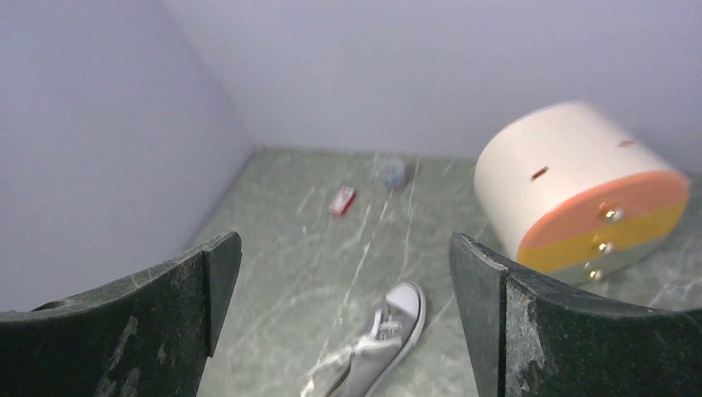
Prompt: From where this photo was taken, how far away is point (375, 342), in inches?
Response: Roughly 23.3 inches

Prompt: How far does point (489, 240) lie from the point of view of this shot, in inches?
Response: Roughly 27.6 inches

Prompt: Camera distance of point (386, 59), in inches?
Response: Roughly 28.7 inches

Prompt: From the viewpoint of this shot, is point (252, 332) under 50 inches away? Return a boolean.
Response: True

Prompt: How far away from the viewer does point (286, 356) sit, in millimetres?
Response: Roughly 680 millimetres

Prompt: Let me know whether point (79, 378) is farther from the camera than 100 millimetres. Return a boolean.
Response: False

